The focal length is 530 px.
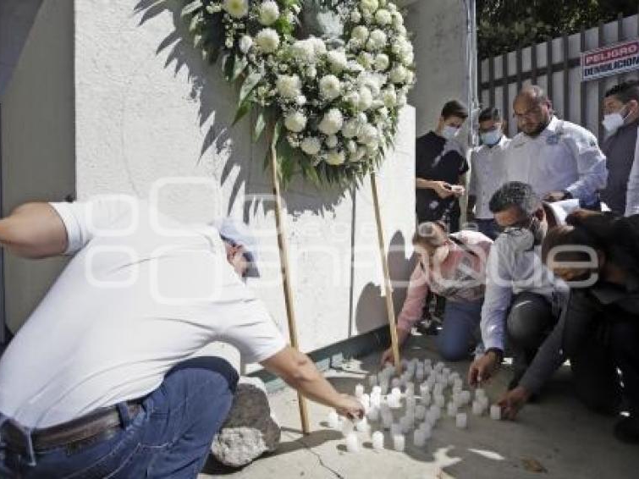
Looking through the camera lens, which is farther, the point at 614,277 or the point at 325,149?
the point at 325,149

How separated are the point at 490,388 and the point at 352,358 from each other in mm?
1021

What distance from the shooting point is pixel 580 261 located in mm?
2382

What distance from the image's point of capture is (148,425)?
165 cm

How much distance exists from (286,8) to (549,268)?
6.40 ft

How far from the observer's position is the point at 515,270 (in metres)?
3.34

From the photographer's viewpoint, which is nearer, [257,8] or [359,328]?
[257,8]

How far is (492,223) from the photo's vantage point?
14.5ft

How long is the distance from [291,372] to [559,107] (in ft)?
20.1

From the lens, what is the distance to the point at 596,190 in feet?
12.3

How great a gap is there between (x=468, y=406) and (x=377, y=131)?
1796 mm

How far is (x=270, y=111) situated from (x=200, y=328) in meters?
1.64

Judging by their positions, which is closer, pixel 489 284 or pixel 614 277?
pixel 614 277

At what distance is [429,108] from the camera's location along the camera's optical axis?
21.1 ft

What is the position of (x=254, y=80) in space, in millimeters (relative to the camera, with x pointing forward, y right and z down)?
(2890, -357, -869)

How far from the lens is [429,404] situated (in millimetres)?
3092

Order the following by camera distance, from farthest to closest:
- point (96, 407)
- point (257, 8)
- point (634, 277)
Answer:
point (257, 8)
point (634, 277)
point (96, 407)

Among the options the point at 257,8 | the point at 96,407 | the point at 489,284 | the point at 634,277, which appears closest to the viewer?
the point at 96,407

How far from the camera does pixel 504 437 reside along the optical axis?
2.65m

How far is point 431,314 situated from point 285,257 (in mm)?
2123

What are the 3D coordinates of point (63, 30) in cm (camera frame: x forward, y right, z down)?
(244, -118, -96)

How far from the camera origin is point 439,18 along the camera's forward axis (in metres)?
6.31

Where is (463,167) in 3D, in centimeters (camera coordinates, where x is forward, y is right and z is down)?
(467, 128, -64)
